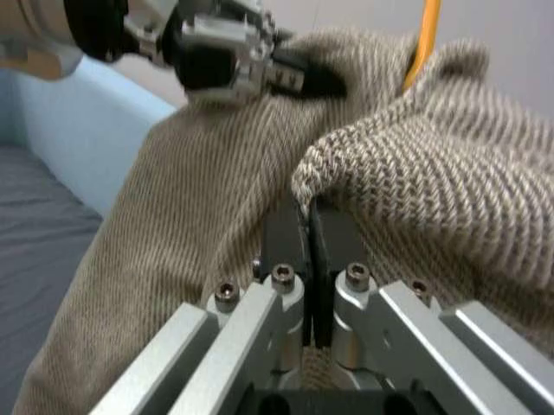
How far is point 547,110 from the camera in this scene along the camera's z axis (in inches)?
19.62

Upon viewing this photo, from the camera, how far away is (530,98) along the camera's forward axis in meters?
0.511
